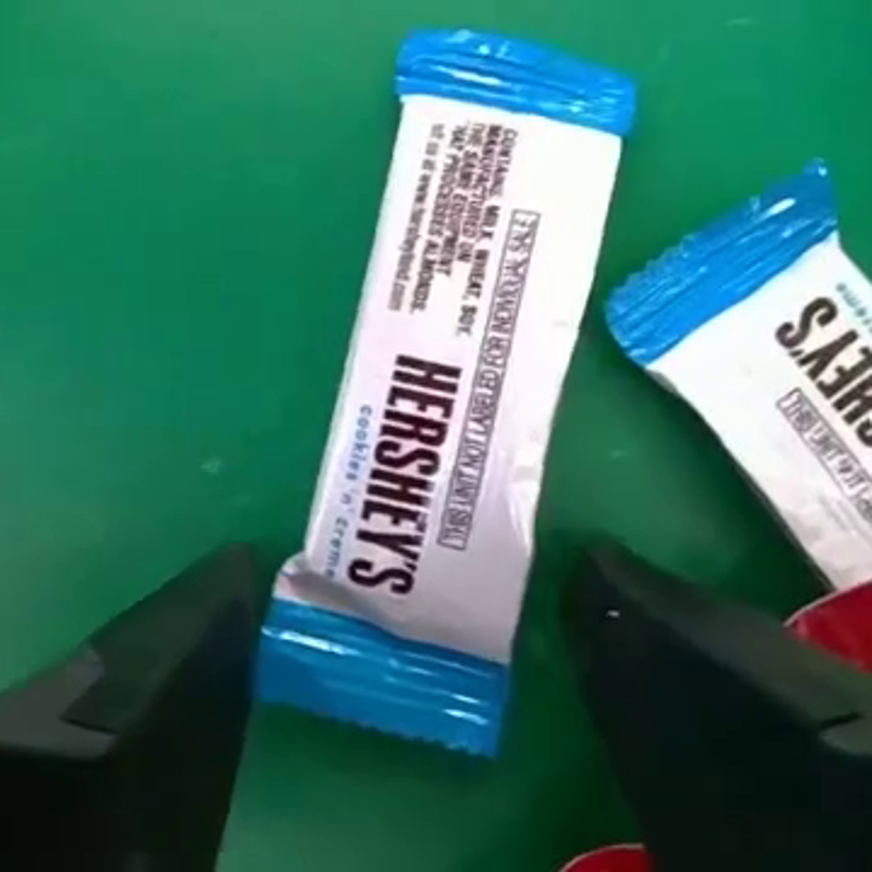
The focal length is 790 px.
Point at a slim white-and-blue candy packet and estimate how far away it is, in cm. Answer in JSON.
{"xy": [393, 618], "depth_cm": 10.8}
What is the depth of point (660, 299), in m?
0.11
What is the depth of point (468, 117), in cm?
11.2
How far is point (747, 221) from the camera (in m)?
0.11
